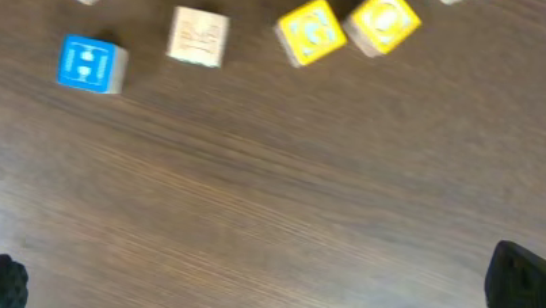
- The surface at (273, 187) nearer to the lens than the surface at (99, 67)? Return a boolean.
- false
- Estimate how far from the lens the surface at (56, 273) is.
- 11.7 inches
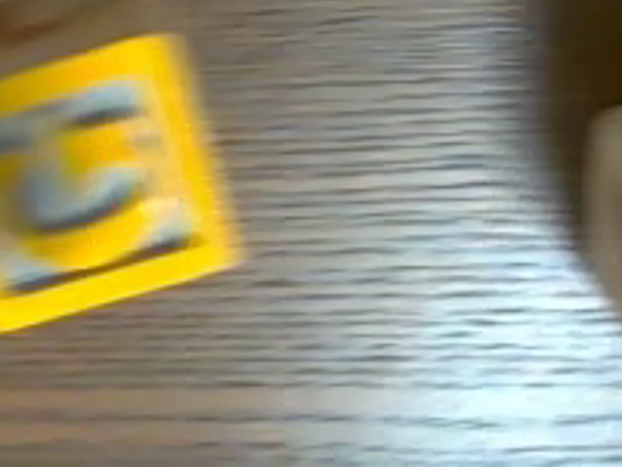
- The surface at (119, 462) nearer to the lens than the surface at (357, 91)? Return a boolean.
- false
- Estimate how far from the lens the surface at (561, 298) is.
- 6.6 inches
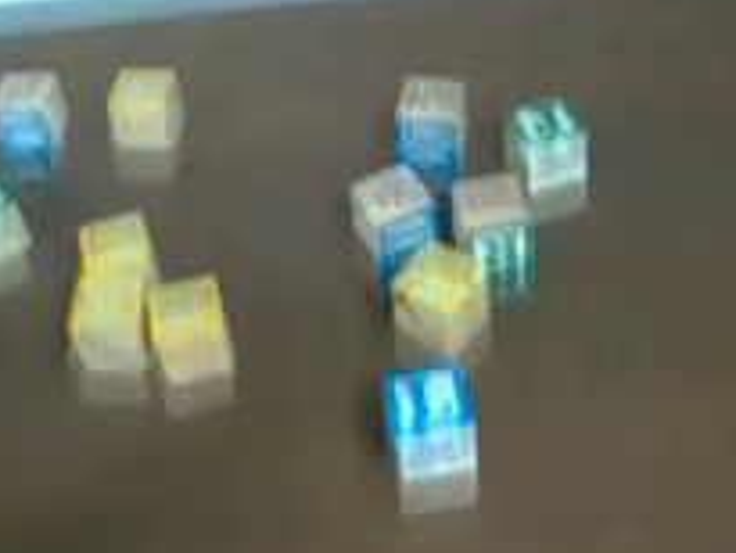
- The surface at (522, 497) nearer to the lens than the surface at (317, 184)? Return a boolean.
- true
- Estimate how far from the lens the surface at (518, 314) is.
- 20.4 inches
